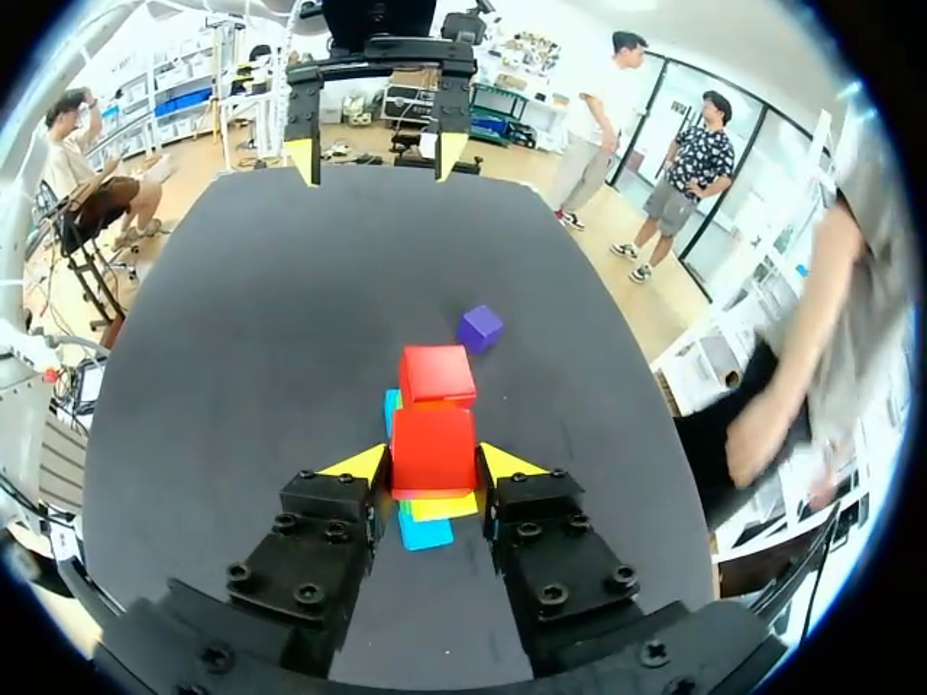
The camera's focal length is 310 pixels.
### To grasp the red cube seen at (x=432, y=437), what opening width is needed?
1.1 in

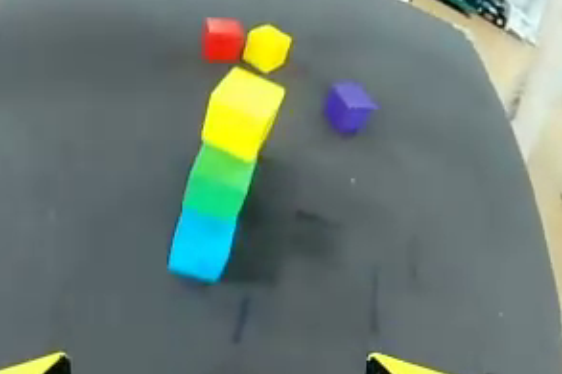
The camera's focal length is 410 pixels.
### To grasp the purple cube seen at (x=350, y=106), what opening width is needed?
1.6 in

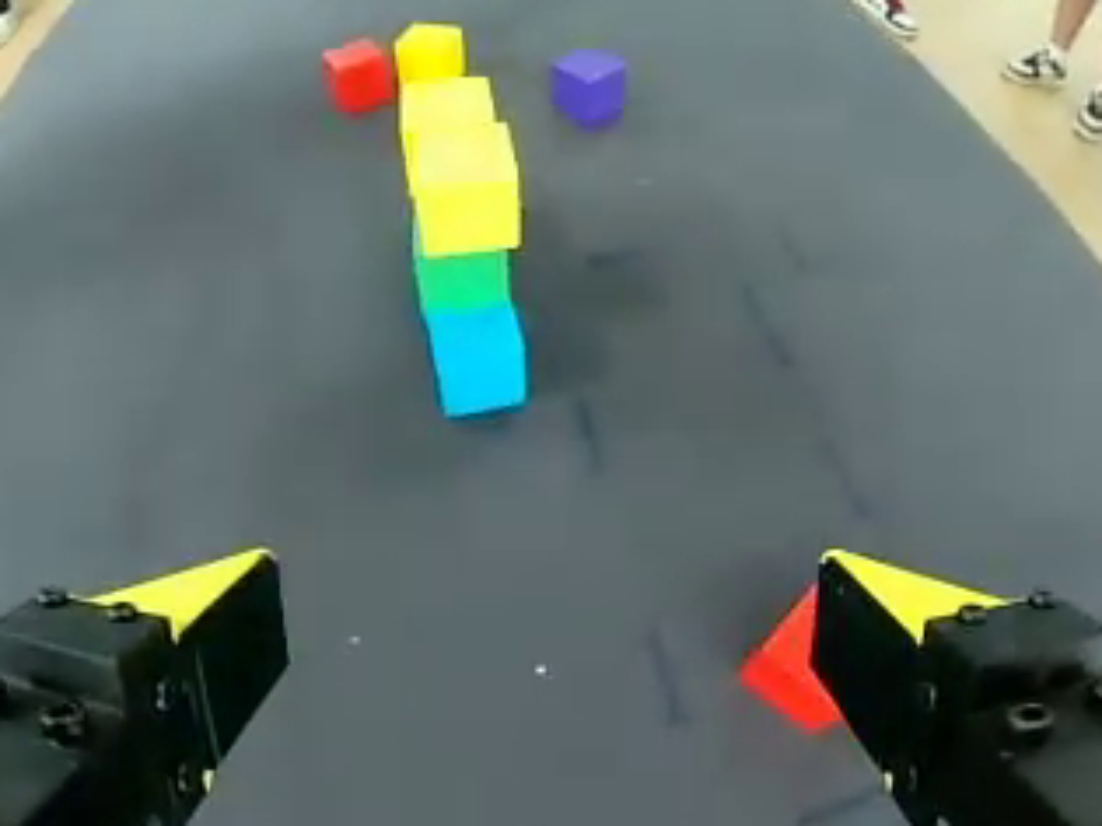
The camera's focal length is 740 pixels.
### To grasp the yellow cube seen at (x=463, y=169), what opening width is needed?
1.2 in

